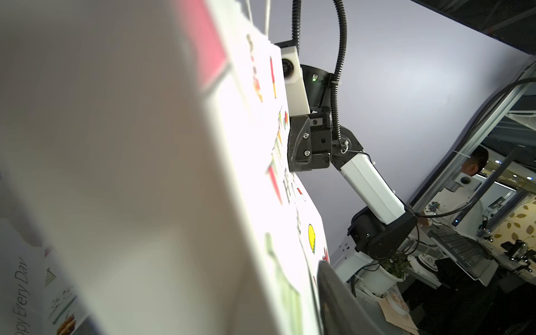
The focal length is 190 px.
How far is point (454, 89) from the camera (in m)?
0.586
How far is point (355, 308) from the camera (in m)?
0.065
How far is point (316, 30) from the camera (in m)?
0.626
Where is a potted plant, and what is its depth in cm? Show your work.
Pixel: (378, 279)
Endpoints: (366, 288), (407, 260)
Size in pixels = √((407 - 366)² + (288 - 260)²) = 50 px
Real size ≈ 20.6 cm
Depth = focal length × real size / size in pixels = 190 × 20.6 / 50 = 78.3 cm
